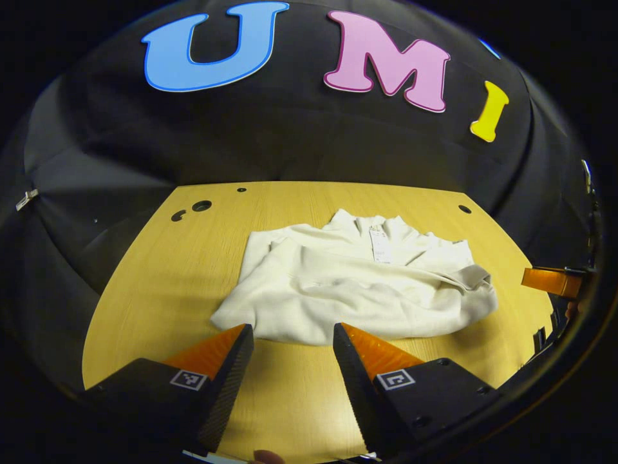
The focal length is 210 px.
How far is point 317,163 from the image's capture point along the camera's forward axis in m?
0.55

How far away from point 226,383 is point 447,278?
1.163ft

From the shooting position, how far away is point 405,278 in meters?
0.31

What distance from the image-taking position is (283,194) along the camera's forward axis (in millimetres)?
554

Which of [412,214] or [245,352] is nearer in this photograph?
[245,352]

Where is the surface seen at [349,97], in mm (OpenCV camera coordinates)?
(101, -345, 369)

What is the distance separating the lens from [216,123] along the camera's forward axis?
1.349ft

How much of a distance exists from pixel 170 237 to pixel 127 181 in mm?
301

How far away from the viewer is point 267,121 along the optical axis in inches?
16.94

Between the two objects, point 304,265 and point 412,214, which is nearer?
point 304,265

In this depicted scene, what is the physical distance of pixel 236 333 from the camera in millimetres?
118

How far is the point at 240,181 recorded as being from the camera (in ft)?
1.95

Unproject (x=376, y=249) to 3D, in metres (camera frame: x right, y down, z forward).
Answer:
(0.126, 0.036, 0.365)

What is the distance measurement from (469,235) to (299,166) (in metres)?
0.56

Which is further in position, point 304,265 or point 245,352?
point 304,265

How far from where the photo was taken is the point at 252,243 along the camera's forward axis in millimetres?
380

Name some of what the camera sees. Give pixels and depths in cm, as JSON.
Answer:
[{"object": "cream garment", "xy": [357, 290], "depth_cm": 27.1}, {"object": "white paper tag", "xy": [379, 245], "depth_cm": 37.6}]

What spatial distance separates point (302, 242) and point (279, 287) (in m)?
0.12
